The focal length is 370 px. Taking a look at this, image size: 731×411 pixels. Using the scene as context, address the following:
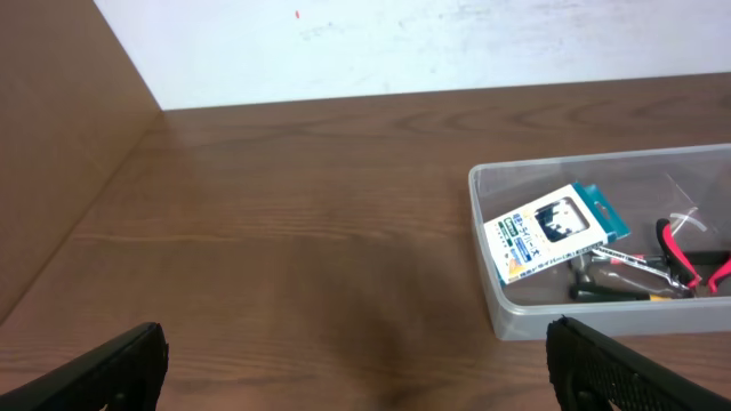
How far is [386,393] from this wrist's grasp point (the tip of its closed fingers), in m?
0.320

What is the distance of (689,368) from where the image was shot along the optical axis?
0.355 metres

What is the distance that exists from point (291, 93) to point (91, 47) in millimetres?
341

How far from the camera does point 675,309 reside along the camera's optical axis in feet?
1.028

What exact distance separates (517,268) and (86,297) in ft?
1.830

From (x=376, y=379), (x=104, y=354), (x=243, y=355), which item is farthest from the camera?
(x=243, y=355)

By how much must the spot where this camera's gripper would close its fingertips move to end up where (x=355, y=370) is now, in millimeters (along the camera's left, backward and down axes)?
(12, -297, 141)

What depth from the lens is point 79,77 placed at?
602 millimetres

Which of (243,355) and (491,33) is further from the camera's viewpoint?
(491,33)

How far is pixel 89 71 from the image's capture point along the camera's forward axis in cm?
61.8

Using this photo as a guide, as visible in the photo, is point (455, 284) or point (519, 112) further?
point (519, 112)

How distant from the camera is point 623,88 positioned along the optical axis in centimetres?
64.7

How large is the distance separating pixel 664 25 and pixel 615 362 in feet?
2.469

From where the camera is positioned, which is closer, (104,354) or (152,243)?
(104,354)

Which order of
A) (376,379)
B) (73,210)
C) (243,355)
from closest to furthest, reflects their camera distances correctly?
(376,379)
(243,355)
(73,210)

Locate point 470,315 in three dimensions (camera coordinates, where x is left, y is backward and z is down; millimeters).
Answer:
(-114, -417, 123)

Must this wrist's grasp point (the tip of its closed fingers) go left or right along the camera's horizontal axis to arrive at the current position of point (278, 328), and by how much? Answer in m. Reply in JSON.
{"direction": "left", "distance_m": 0.105}

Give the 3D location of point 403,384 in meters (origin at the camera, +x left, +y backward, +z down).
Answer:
(-0.036, -0.378, 0.182)

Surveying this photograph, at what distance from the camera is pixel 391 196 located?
1.806 ft

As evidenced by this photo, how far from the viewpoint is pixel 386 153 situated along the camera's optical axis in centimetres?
61.4

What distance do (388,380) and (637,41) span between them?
671 mm

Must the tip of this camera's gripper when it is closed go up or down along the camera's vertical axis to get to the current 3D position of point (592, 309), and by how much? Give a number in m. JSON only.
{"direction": "down", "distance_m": 0.054}

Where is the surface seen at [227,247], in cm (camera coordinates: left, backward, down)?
(19.9, -52.6, 5.8)

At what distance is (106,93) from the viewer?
2.150 ft

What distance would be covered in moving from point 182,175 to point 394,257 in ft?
1.355

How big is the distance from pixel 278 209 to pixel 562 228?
384 millimetres

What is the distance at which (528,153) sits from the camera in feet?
1.877
